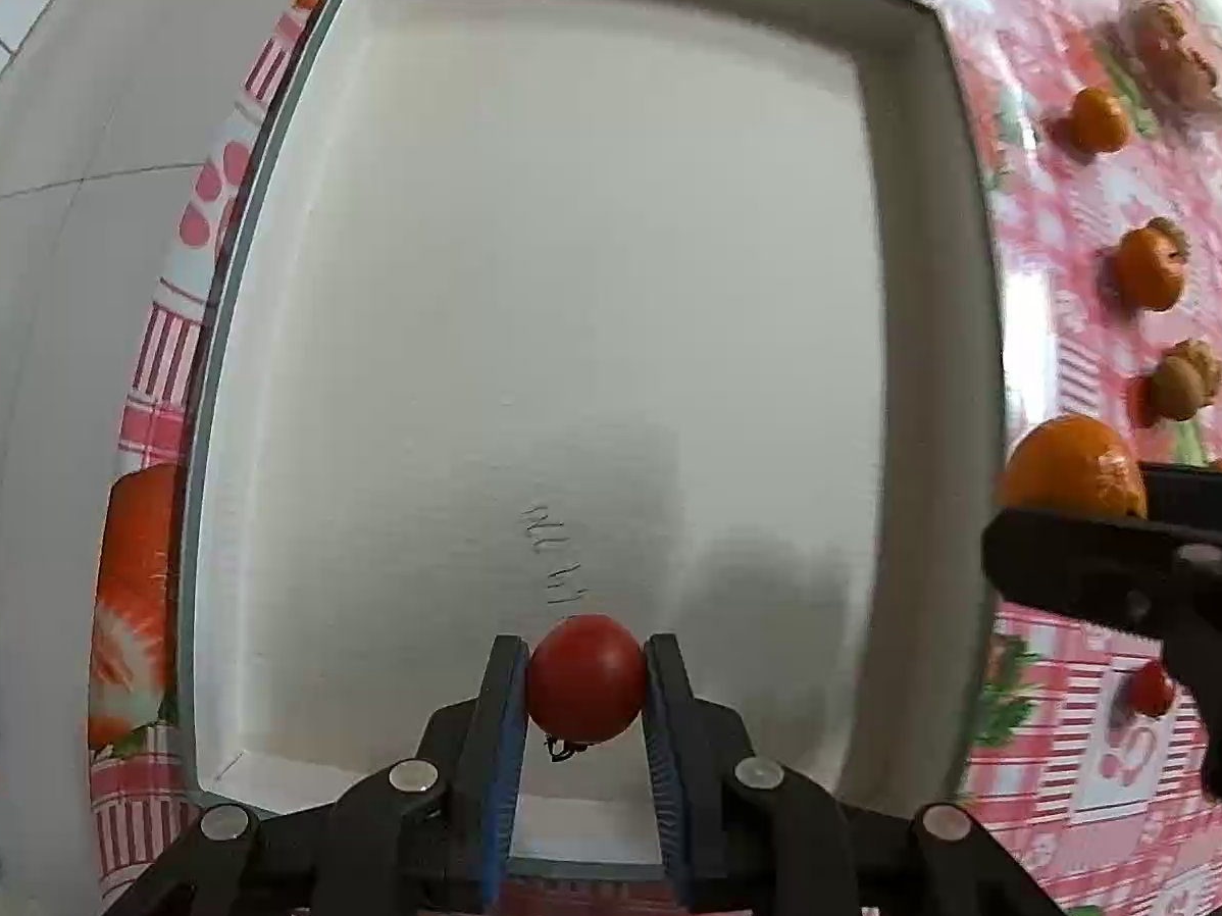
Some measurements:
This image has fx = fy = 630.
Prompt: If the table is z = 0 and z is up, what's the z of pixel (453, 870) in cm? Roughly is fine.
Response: Its height is 10 cm.

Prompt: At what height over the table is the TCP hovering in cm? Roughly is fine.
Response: I'd estimate 4 cm.

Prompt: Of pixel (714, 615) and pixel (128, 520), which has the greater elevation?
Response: Pixel (128, 520) is higher.

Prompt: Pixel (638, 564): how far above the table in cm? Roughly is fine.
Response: Its height is 0 cm.

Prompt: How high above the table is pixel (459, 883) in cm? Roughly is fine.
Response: Its height is 10 cm.

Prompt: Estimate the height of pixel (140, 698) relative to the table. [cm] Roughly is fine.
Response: It's 2 cm up.

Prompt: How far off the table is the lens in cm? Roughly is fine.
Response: It's 17 cm up.

